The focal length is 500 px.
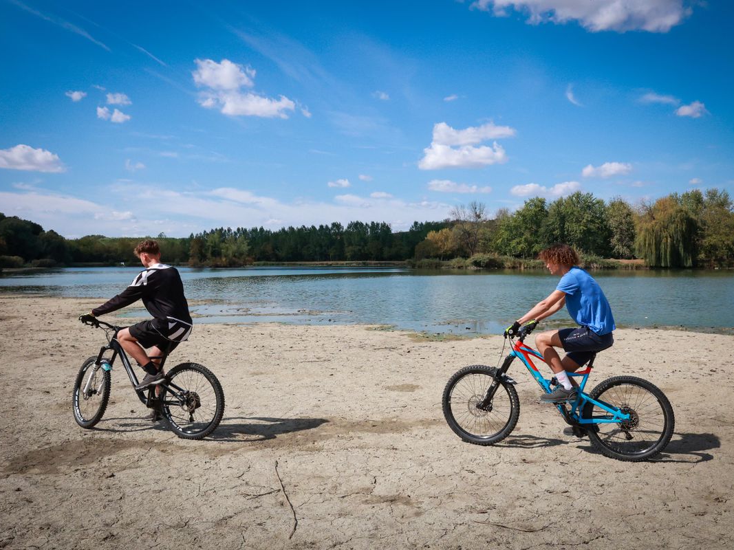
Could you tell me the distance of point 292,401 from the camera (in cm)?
727

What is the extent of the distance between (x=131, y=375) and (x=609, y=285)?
39.3m

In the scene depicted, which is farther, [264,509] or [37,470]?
[37,470]

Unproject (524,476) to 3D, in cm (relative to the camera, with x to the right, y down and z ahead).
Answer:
(142, 182, 449)

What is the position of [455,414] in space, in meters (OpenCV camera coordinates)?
(1.00, 1.58, 5.66)

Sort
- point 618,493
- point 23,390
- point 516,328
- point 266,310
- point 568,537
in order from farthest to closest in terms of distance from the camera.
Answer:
point 266,310, point 23,390, point 516,328, point 618,493, point 568,537

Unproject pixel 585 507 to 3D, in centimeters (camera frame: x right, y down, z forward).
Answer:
(170, 181, 387)

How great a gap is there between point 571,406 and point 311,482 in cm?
272

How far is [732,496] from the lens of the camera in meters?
4.00

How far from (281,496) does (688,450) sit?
160 inches

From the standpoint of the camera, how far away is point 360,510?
389 cm

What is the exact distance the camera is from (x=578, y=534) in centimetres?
348

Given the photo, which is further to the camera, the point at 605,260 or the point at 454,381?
the point at 605,260

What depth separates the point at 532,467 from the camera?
15.5ft

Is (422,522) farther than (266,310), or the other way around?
(266,310)

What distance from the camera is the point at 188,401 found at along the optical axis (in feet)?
18.3

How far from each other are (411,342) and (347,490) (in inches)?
376

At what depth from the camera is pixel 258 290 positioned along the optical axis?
41.6 m

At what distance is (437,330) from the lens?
55.2 ft

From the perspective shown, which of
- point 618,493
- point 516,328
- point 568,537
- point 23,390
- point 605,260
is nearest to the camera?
point 568,537

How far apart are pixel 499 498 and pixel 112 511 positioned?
3055mm

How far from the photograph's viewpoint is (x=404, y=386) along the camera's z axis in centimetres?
826

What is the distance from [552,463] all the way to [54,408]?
6.39 m
